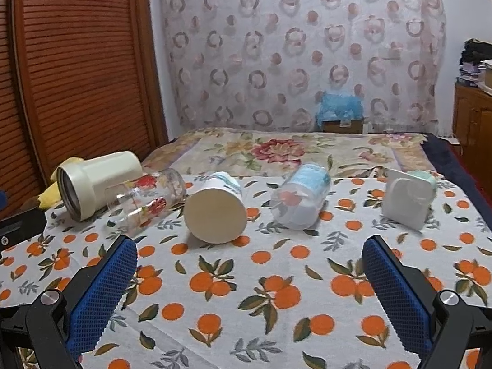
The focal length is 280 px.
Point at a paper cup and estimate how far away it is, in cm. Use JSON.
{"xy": [216, 207], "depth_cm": 29.8}
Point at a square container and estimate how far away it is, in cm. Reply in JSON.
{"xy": [409, 198], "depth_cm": 28.8}
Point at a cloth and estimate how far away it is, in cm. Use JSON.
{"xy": [251, 331], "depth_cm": 19.6}
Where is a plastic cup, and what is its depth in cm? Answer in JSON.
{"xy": [301, 196], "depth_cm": 30.3}
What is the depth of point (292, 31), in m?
1.96
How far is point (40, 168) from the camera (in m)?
0.79
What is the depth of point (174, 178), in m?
0.39
